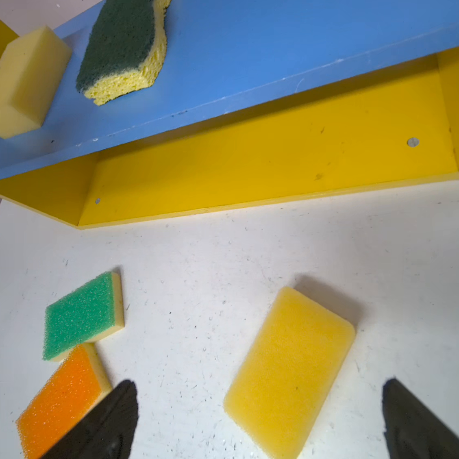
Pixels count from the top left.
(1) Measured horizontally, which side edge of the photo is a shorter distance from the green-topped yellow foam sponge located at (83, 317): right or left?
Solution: left
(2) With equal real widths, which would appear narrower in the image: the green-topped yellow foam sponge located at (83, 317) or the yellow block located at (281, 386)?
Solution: the green-topped yellow foam sponge
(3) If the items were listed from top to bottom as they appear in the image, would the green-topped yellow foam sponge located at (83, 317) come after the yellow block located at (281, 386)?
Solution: no
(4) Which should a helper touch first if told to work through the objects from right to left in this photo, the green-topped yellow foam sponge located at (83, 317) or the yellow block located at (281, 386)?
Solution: the yellow block
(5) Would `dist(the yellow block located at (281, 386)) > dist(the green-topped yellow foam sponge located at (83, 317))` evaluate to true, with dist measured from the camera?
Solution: no
